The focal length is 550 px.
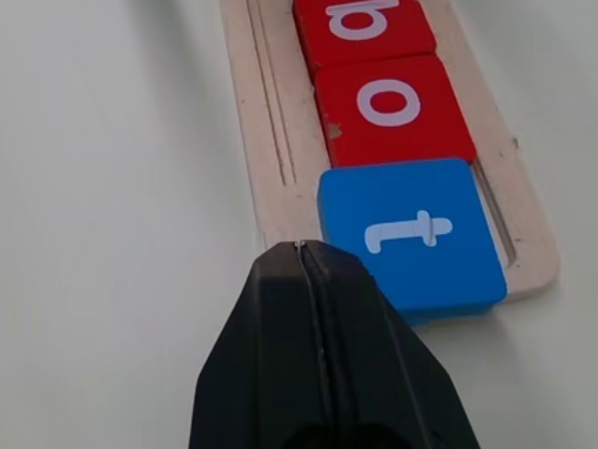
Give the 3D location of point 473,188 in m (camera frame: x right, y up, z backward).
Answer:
(0.036, 0.008, -0.116)

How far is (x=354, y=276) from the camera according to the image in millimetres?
76

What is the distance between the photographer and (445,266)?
0.108 meters

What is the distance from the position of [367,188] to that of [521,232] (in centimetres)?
3.9

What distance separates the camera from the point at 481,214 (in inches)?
4.48

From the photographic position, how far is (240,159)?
138mm

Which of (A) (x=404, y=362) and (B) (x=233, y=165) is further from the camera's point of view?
(B) (x=233, y=165)

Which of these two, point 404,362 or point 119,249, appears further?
point 119,249

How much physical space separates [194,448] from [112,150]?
9.7cm

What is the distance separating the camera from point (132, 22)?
0.513 feet

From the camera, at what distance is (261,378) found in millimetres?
64

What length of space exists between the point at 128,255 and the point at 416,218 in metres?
0.067

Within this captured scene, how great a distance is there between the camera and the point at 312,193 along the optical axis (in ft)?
0.414

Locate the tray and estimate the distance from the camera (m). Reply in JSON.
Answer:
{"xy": [261, 87], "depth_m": 0.140}

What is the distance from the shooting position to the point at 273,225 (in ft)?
0.408

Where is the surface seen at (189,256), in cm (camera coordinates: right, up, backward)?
(-2.6, -0.8, -12.8)

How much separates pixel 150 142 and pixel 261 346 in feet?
0.289

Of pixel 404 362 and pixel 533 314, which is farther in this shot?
pixel 533 314
